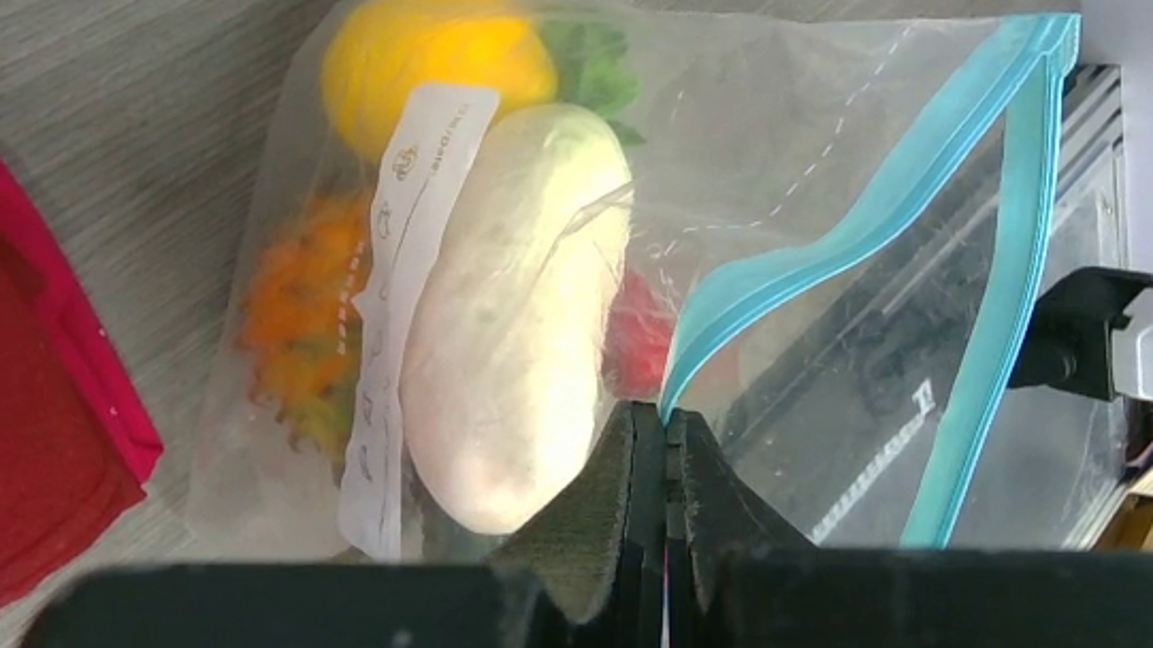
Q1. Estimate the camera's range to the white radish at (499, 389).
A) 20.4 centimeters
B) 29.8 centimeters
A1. A

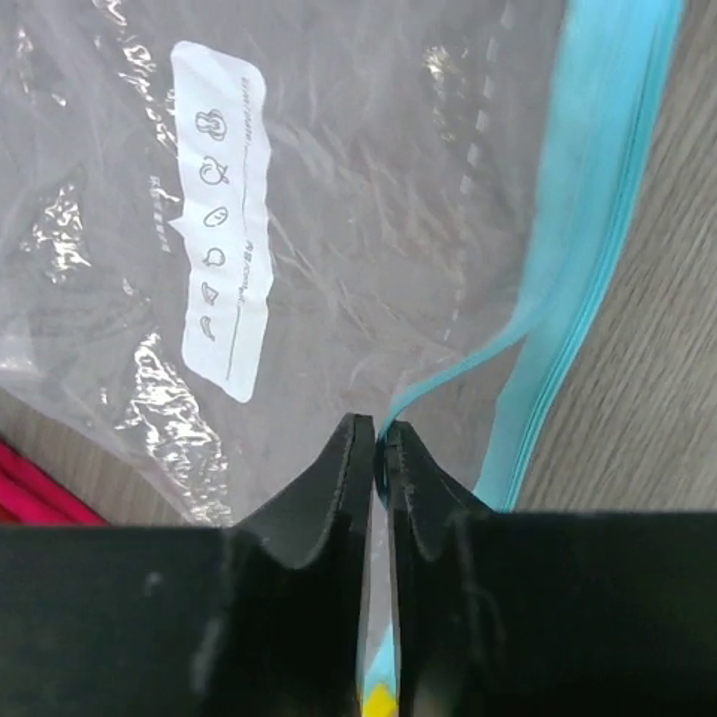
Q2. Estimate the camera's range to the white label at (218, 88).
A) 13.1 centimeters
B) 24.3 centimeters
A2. B

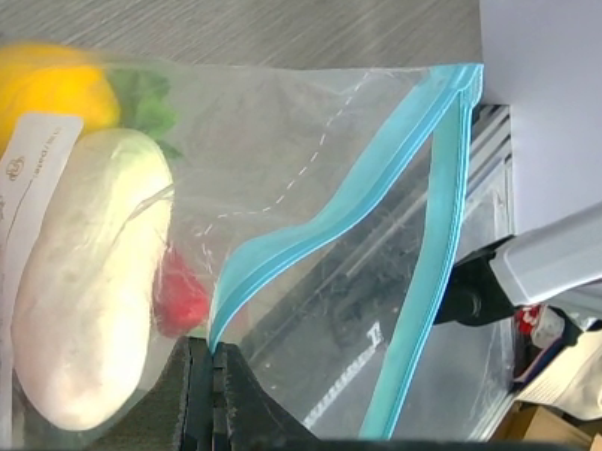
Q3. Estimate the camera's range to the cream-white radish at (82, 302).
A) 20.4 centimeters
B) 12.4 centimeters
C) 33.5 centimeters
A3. A

